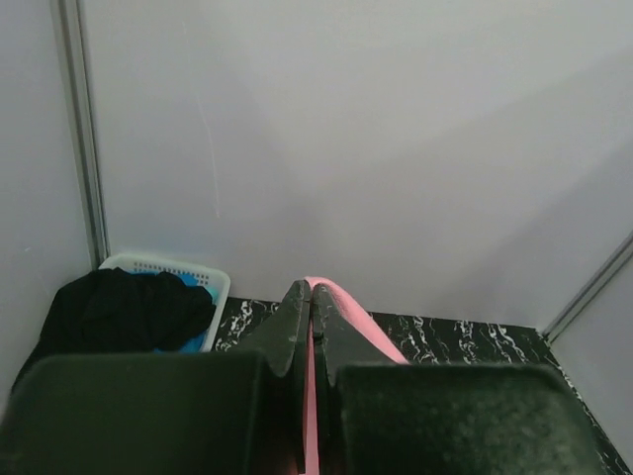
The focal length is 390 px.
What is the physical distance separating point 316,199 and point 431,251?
316 mm

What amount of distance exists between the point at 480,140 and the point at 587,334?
64.8 centimetres

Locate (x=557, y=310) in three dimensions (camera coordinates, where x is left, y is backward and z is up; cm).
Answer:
(-68.4, -109.2, -19.7)

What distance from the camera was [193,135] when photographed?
0.685 m

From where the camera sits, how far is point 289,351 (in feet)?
0.264

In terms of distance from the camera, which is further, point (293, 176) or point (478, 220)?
point (478, 220)

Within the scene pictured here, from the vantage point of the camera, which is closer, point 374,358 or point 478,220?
point 374,358

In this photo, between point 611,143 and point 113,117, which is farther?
point 611,143

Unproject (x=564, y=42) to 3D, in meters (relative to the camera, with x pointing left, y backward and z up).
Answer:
(-0.414, -0.641, 0.335)

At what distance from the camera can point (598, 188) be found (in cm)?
83.8

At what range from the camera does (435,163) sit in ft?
2.508

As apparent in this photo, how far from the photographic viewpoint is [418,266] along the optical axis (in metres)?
0.939

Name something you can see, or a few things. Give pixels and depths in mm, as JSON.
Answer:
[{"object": "black t-shirt", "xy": [119, 312], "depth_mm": 640}]

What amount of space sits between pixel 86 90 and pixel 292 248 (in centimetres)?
48.1

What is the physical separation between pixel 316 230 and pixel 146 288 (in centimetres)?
35.6

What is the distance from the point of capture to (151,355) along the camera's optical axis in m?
0.035

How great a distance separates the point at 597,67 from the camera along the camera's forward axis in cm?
67.3

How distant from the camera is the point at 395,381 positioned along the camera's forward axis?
0.109 ft
